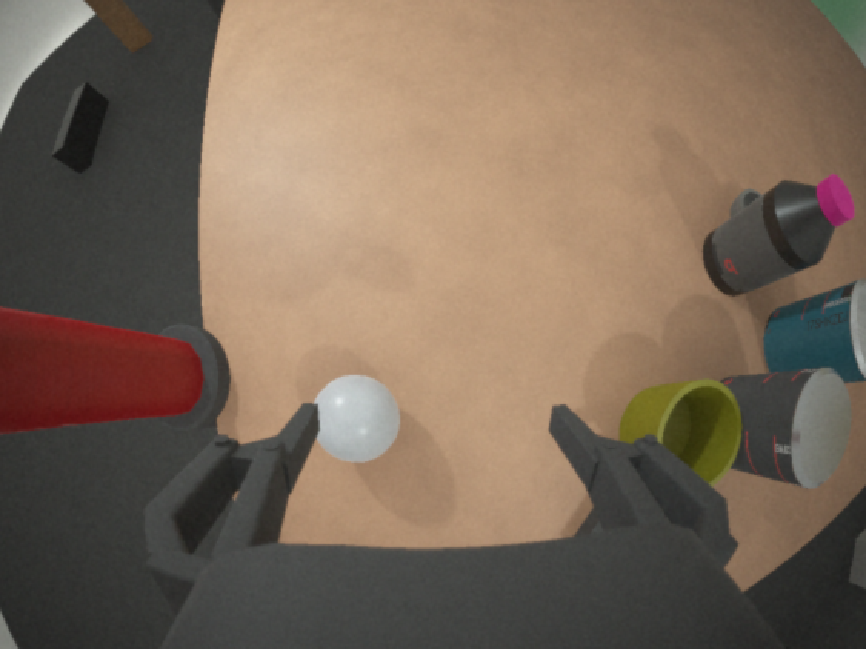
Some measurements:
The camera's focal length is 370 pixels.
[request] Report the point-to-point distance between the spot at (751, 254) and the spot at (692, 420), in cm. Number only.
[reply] 12.9
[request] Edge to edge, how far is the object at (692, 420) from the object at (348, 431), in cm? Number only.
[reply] 13.0
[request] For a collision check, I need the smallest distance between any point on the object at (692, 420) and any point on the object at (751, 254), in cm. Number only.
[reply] 9.4
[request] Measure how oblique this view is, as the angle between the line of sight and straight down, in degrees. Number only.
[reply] 9
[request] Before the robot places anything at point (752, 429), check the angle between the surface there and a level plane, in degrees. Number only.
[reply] 90
